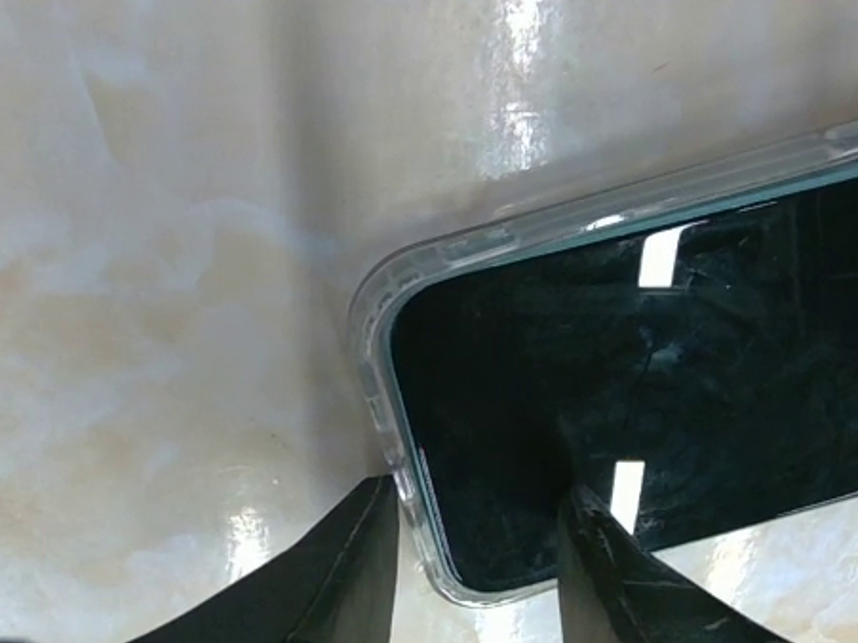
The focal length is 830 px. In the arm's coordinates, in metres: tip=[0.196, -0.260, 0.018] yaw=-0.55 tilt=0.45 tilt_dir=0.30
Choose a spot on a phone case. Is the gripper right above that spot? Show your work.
Phone case: at (666, 198)
Going straight down, the gripper lands at: (470, 506)
Gap right in the image ≈ 0.032 m
Gap up in the image ≈ 0.053 m
Image right, in the arm's axes = (cos(yaw), sin(yaw)) = (cos(-0.55), sin(-0.55)) = (0.853, -0.523)
Image up, in the arm's axes = (-sin(yaw), cos(yaw)) = (0.523, 0.853)
Move = gap right × image right + gap up × image up = 0.032 × (0.853, -0.523) + 0.053 × (0.523, 0.853) = (0.055, 0.028) m
Target = tip + move = (0.196, -0.260) + (0.055, 0.028) = (0.251, -0.232) m
Length of the move = √(0.055² + 0.028²) = 0.062 m
Lined up (within 0.02 m)? 0.062 ≥ 0.02, so no
